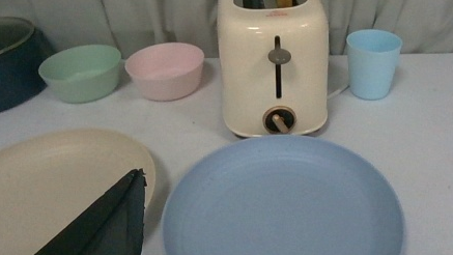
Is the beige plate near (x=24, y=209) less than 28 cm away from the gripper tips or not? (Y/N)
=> N
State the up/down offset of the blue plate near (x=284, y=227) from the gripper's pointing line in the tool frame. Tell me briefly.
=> Should be 25.1 cm down.
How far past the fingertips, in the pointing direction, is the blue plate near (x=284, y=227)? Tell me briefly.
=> 19.5 cm more.
